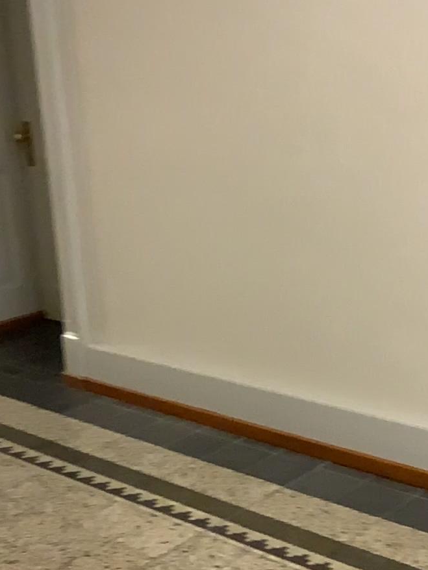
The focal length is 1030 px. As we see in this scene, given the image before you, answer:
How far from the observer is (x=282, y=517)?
3.29 m

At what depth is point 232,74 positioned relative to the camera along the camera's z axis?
369 cm

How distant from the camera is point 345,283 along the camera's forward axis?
3.55 meters

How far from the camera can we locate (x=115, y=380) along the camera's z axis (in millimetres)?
4427

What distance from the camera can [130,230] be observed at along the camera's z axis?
14.0 feet

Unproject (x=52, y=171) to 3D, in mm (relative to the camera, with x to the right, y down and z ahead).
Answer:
(-686, -483, 4435)

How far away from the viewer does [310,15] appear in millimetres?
3405

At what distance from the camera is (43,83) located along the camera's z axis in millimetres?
4332

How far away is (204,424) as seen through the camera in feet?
13.3

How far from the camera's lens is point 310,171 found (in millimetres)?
3546

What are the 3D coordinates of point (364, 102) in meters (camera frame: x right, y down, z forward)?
(0.49, -0.58, 3.34)
